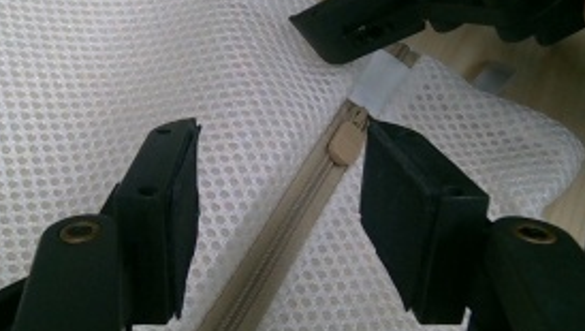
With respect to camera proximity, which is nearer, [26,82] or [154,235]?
[154,235]

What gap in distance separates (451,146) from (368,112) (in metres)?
0.034

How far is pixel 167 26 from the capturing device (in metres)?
0.170

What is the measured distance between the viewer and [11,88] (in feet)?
0.478

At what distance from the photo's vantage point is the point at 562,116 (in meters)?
0.202

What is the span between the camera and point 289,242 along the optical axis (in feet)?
0.484

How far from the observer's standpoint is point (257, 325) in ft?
0.444

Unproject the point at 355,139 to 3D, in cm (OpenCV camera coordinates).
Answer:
(2.2, -0.9, 16.9)

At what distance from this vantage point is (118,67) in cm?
15.9

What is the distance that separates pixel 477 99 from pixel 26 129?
0.537 ft

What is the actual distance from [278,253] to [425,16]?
85mm

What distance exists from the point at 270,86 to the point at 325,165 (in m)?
0.035

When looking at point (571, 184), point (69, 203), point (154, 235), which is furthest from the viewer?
point (571, 184)

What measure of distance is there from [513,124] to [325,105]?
74 millimetres

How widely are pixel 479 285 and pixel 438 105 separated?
11.1cm

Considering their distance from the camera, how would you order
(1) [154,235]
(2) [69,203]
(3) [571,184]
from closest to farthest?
(1) [154,235] → (2) [69,203] → (3) [571,184]

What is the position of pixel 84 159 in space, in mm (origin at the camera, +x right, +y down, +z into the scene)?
(-66, -2, 141)

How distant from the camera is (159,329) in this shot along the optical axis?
4.94 inches

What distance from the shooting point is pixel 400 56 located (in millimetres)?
185

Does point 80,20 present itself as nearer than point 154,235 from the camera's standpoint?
No

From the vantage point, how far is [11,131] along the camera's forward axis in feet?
0.459

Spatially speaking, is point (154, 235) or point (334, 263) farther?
point (334, 263)

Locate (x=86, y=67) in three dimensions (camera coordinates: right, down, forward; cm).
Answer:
(-7.2, -3.4, 15.6)
